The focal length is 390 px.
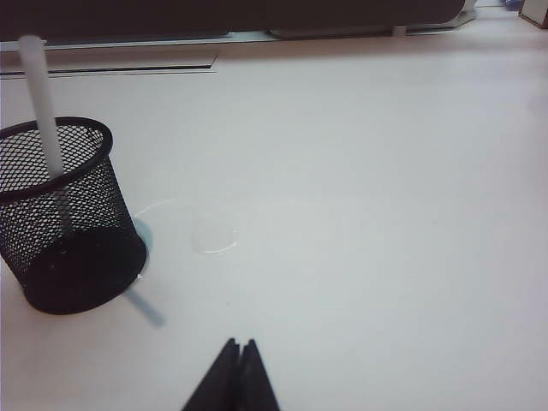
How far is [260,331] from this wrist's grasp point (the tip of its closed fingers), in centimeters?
14.6

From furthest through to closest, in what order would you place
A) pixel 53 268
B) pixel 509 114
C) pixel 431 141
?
pixel 509 114, pixel 431 141, pixel 53 268

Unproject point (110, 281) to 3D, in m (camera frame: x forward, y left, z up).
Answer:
(0.263, 0.113, -0.052)

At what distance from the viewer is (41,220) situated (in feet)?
0.750

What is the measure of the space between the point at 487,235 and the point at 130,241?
26.2 cm

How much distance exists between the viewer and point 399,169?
366 mm

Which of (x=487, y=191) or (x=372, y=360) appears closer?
(x=372, y=360)

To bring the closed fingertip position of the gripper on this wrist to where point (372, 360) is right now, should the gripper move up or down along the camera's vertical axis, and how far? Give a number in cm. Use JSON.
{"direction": "down", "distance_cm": 5.0}

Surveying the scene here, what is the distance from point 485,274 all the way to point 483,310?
1.23 inches

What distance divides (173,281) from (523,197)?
28.7 centimetres

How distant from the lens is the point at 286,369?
0.711ft

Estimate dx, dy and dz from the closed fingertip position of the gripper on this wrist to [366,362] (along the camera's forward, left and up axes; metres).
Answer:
(0.122, -0.057, -0.051)

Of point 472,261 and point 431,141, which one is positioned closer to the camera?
point 472,261

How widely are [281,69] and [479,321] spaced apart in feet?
1.550

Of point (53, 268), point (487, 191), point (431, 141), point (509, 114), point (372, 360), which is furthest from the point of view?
point (509, 114)

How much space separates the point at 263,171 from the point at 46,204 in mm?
194

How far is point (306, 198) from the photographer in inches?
13.34

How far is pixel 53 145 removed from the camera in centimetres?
25.2

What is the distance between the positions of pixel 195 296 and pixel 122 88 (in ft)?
1.384

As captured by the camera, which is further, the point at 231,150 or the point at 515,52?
the point at 515,52

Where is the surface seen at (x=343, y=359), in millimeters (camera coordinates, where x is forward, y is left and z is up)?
(219, -36, -87)

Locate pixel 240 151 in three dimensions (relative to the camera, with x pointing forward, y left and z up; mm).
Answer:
(409, 41, 56)

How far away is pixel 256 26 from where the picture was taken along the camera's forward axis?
0.704 meters

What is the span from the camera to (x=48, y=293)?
0.832 ft

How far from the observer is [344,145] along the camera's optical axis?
0.406 m

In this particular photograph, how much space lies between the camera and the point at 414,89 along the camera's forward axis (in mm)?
514

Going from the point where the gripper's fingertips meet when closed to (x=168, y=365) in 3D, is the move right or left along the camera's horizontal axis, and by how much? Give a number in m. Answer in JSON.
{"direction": "left", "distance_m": 0.054}
